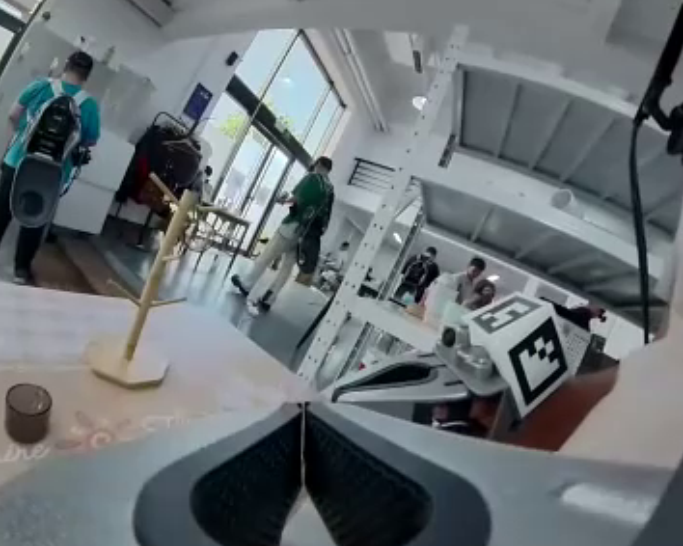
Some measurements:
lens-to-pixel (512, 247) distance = 112 cm
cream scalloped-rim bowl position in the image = can't see any cream scalloped-rim bowl
